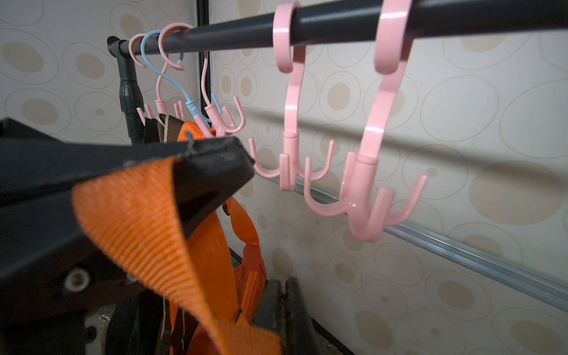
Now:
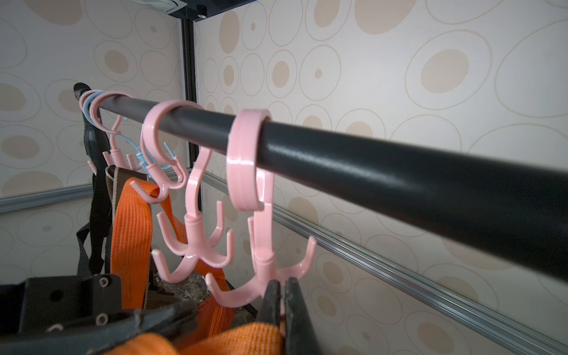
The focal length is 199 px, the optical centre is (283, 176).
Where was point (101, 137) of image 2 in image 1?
[137, 94]
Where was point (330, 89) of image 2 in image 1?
[361, 54]
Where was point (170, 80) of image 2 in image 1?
hidden
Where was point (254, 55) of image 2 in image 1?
hidden
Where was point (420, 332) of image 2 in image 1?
[441, 291]
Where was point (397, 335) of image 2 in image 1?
[416, 296]
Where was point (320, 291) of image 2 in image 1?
[339, 259]
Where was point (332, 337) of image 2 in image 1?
[349, 302]
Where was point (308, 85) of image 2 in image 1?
[337, 52]
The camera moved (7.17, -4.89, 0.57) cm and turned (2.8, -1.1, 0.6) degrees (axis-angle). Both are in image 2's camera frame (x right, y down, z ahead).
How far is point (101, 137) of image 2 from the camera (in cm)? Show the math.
Same point in image 1: (137, 94)
Lens distortion: small, but non-square pixels can throw off triangulation
Estimated depth ≈ 35.1 cm
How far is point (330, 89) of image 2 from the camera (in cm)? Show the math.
Same point in image 1: (361, 54)
Lens distortion: small, but non-square pixels can throw off triangulation
Estimated depth ≈ 42.5 cm
